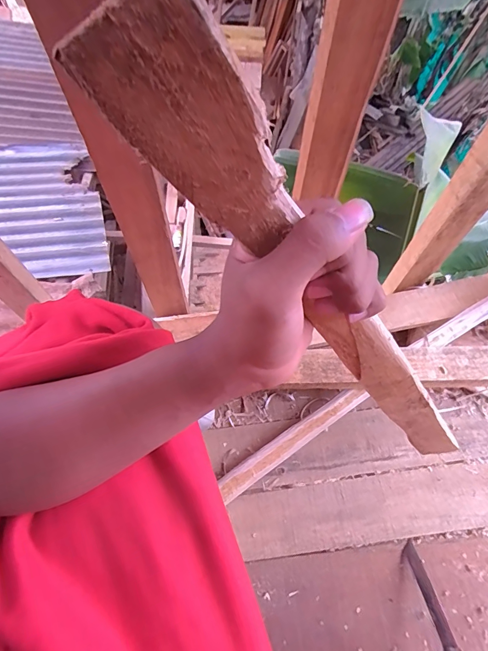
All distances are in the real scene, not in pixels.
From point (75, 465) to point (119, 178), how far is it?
0.881ft

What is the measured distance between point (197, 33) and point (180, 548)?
13.48 inches

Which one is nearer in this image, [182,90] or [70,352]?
[182,90]

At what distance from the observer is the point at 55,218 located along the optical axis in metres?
1.705

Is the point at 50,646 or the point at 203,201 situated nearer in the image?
the point at 203,201

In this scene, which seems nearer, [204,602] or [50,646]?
[50,646]

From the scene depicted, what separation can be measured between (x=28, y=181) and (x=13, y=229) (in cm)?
35.7

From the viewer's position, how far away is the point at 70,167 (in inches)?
73.84

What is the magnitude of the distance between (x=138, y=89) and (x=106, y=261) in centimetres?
159.2

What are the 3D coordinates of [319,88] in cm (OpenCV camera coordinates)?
(6.2, -19.4, 30.4)

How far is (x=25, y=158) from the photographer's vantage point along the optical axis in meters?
1.861

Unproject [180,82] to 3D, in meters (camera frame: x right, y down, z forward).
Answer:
(-0.020, -0.076, 0.115)

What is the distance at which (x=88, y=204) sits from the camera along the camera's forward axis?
176.0 cm

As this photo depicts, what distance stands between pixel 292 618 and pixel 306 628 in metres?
0.019

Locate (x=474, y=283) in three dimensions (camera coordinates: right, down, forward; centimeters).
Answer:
(36.9, -6.7, 59.2)

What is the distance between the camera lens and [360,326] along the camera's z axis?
0.793ft

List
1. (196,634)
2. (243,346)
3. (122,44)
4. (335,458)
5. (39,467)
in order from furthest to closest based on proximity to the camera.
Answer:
(335,458) → (196,634) → (39,467) → (243,346) → (122,44)

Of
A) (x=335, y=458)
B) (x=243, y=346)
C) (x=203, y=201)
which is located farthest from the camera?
(x=335, y=458)

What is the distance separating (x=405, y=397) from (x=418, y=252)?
292 mm

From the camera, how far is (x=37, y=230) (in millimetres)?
1649

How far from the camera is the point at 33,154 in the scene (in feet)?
6.208

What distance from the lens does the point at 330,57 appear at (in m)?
0.279

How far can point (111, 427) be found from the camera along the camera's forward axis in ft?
0.808
